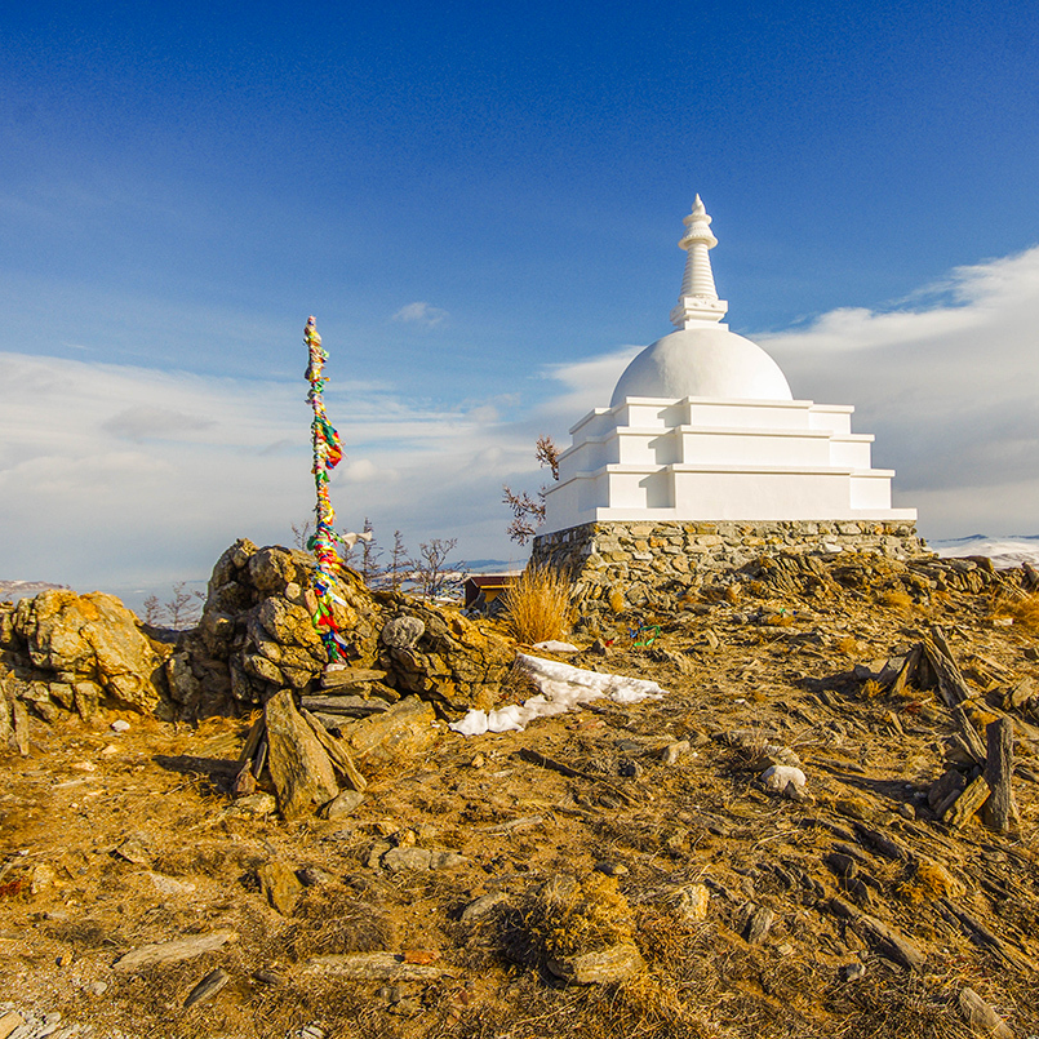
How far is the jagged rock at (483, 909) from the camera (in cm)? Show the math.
Edges: (459, 921), (505, 893)
Physical size ≈ 28.9 cm
Size in the image = √((505 - 459)² + (921 - 893)²) = 54 px
Focal length ≈ 760 px
Depth = focal length × physical size / size in the image = 760 × 28.9 / 54 = 406.7 cm
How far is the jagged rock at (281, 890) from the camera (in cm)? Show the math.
Edges: (263, 862), (291, 914)
Physical size ≈ 33.0 cm
Size in the image = √((291 - 263)² + (914 - 862)²) = 59 px
Depth = focal length × physical size / size in the image = 760 × 33.0 / 59 = 425.1 cm
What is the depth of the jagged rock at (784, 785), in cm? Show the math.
Edges: (759, 776), (806, 787)
Physical size ≈ 36.0 cm
Size in the image = √((806 - 759)² + (787 - 776)²) = 48 px
Depth = focal length × physical size / size in the image = 760 × 36.0 / 48 = 570.0 cm
